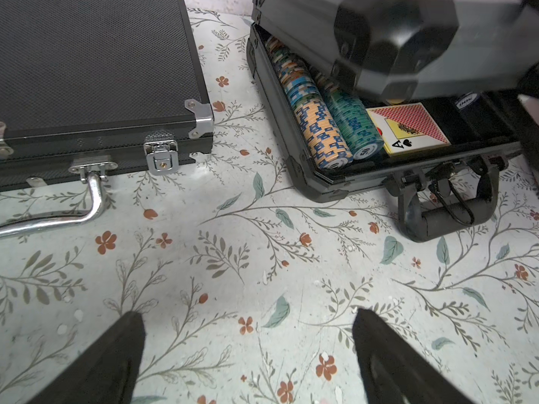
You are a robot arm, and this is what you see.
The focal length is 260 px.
Q1. Looking at this frame, how far are the fingertips from the card deck seen at (409, 130)?
A1. 27.4 cm.

